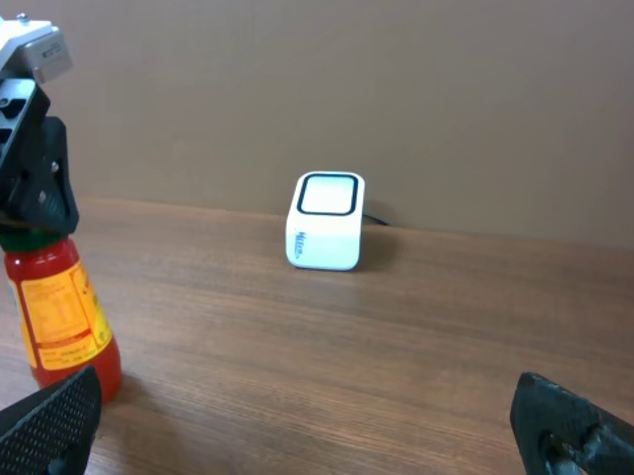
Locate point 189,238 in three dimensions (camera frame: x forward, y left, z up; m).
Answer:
(0.619, 0.186, -0.001)

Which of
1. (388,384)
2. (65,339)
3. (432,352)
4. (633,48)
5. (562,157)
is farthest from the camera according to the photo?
(562,157)

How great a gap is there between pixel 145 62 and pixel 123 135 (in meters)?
0.134

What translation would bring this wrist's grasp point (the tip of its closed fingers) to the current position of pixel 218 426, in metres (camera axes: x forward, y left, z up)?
(0.221, 0.071, -0.106)

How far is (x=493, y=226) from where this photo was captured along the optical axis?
1.981ft

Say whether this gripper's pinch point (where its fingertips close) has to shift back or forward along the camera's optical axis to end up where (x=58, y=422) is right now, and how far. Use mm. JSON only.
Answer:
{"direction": "back", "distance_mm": 17}

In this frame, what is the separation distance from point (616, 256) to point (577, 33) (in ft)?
0.902

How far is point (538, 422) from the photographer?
3.38 inches

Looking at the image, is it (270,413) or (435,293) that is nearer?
(270,413)

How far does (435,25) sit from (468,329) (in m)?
0.358

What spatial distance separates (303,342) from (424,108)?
0.346 metres

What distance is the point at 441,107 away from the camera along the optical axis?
21.85 inches

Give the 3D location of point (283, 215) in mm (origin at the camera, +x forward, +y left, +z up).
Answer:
(692, 55, 35)

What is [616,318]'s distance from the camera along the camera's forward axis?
0.432m

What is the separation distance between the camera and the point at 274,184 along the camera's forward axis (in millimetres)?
674

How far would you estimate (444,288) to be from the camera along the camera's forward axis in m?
0.486

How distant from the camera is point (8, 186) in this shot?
20.4cm

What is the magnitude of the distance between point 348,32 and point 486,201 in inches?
11.45

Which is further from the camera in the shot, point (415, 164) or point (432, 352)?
point (415, 164)

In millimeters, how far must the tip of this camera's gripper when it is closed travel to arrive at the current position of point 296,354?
303

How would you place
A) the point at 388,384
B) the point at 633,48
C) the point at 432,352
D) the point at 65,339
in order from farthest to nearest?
1. the point at 633,48
2. the point at 432,352
3. the point at 388,384
4. the point at 65,339

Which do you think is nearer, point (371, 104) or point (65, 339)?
point (65, 339)

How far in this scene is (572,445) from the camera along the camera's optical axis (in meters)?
0.075

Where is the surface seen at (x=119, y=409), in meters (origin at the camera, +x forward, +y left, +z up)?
(0.331, 0.155, -0.135)

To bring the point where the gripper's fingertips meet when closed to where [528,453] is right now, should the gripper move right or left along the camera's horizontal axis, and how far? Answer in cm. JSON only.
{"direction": "right", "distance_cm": 4.7}

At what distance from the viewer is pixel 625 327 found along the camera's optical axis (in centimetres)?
41.9

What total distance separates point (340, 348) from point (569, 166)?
382 millimetres
